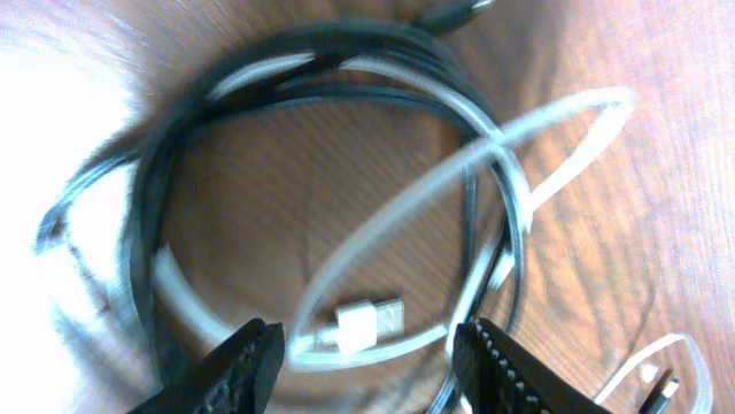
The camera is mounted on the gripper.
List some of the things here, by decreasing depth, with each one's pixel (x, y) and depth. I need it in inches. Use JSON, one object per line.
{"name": "white cable", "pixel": [699, 363], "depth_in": 11.7}
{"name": "white cable", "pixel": [436, 181], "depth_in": 5.1}
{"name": "black cable", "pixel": [415, 47], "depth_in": 4.3}
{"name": "white cable", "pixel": [169, 282], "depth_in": 4.2}

